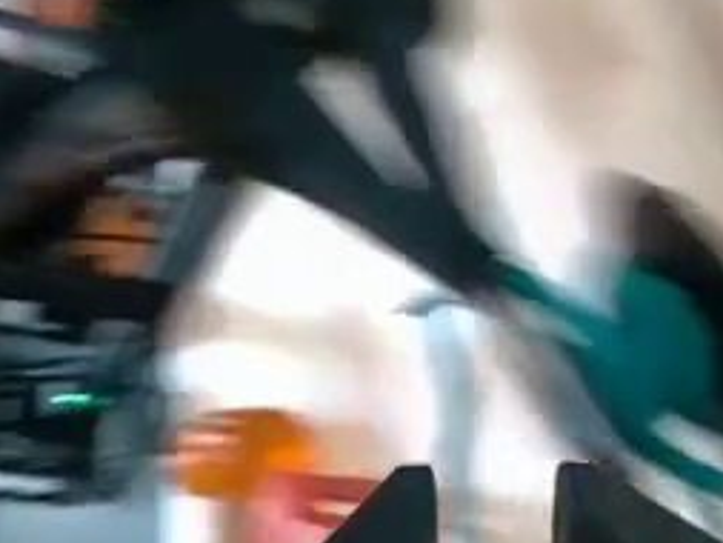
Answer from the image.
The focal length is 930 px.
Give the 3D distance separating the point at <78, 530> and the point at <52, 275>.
Approximately 3083 millimetres
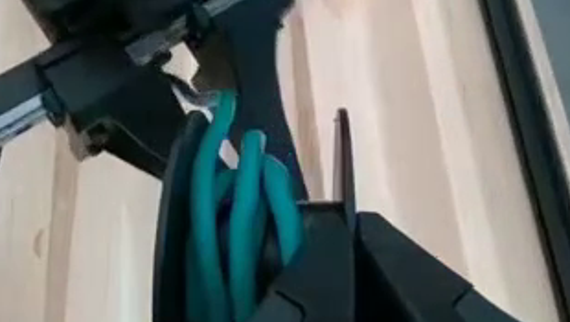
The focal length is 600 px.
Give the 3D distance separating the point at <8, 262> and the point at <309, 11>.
Approximately 271 millimetres
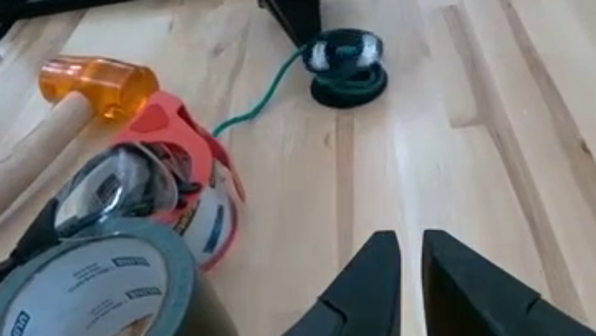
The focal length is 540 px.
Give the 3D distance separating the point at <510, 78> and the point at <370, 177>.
Approximately 151 millimetres
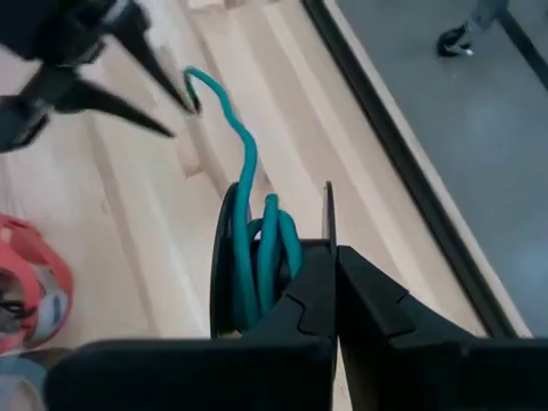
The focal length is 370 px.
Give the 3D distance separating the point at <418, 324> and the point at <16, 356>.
Approximately 355 millimetres
